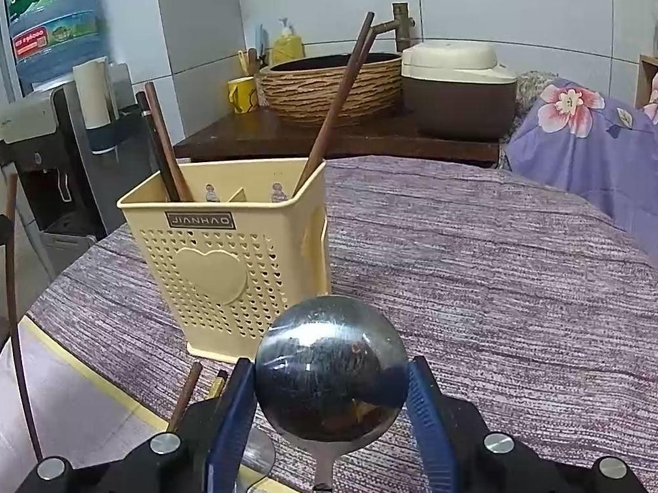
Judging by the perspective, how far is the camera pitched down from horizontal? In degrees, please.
~32°
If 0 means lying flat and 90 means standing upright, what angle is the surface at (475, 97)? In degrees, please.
~79°
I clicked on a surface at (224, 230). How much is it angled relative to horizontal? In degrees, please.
~87°
